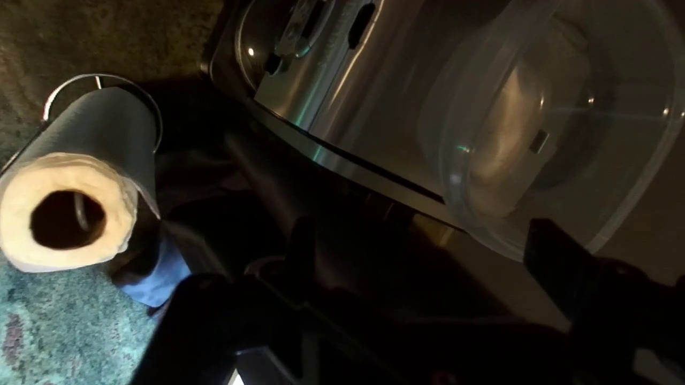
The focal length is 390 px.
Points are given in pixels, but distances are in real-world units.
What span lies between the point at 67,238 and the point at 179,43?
0.325 metres

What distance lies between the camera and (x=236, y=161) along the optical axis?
500 millimetres

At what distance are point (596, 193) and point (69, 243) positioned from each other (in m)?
0.363

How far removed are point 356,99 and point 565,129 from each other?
172 mm

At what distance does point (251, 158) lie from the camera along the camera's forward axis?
1.598 feet

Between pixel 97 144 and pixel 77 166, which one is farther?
pixel 97 144

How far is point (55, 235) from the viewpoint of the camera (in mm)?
256

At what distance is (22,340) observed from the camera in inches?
21.35

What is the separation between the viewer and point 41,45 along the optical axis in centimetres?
43.5

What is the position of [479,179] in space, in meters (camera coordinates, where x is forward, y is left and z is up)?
(0.318, -0.109, 0.011)

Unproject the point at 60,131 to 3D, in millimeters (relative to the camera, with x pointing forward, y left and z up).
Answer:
(297, 215, 47)

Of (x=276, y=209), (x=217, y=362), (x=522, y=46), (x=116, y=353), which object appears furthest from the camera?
(x=116, y=353)

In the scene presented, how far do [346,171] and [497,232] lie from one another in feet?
0.371

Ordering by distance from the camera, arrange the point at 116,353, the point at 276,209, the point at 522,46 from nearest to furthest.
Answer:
the point at 522,46, the point at 276,209, the point at 116,353

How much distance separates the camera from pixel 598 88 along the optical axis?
0.281 metres

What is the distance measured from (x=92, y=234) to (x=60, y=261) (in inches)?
0.97

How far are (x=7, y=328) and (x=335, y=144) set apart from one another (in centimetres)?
55.8

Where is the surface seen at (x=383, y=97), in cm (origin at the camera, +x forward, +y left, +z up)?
(26.5, -2.6, 6.6)

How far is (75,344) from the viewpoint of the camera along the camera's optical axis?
57.9 centimetres

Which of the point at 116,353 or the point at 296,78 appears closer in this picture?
the point at 296,78

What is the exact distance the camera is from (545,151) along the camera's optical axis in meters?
0.325

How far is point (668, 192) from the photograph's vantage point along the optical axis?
0.294 meters
